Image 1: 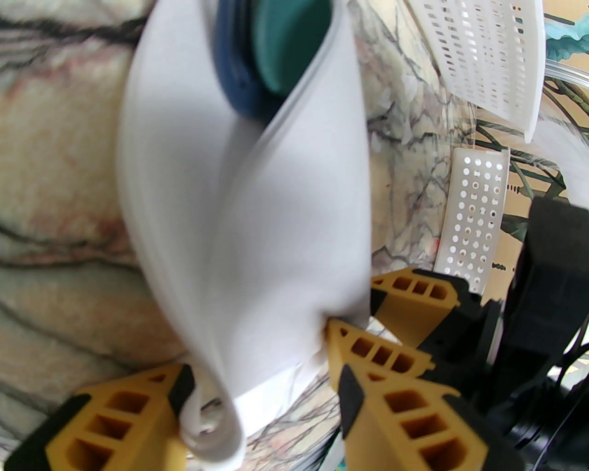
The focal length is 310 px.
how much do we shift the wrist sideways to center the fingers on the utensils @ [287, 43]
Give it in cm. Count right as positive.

+1.2

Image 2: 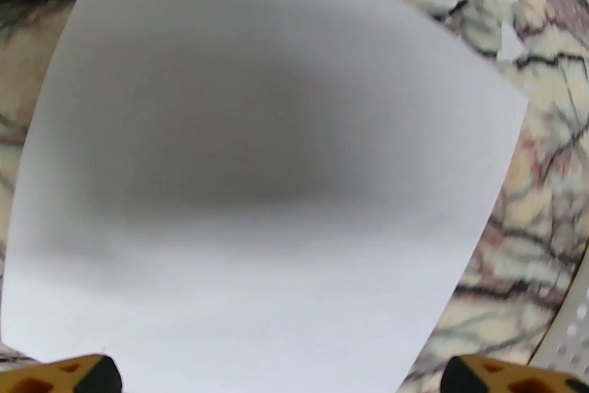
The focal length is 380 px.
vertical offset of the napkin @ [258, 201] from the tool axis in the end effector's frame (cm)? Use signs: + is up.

+1.9

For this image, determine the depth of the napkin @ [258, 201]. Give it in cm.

13.6

